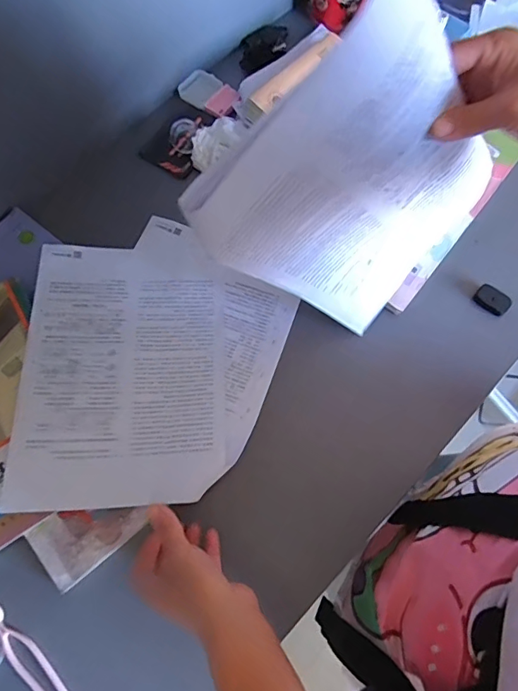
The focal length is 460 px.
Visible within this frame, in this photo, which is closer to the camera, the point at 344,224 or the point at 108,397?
the point at 344,224

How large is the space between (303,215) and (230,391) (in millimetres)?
213

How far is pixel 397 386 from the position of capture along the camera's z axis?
1.732 feet

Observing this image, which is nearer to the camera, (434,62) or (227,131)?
(434,62)

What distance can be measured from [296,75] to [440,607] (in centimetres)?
61.5

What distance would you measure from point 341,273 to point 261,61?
0.386 m

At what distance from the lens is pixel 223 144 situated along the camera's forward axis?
2.005 ft

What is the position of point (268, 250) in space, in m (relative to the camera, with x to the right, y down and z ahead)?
(0.008, -0.079, 0.385)

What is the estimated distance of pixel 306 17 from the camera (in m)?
0.700

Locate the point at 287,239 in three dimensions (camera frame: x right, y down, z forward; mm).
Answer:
(23, -88, 385)

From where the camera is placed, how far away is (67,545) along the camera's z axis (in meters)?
0.444

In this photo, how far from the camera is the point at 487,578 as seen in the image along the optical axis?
327 mm

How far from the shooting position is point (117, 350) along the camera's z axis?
50.7 centimetres

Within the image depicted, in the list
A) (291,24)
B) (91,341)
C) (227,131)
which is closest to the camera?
(91,341)

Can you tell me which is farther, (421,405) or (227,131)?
(227,131)

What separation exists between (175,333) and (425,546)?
32.8cm

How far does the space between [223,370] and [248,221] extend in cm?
21.2

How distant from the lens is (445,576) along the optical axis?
36.3cm

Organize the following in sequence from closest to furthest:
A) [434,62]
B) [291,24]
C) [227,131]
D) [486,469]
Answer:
1. [434,62]
2. [486,469]
3. [227,131]
4. [291,24]

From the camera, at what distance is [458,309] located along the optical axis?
0.548 metres

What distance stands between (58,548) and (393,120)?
18.38 inches

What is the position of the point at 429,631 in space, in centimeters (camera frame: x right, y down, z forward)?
(13.2, 22.1, 35.8)

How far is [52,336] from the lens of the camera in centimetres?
50.6
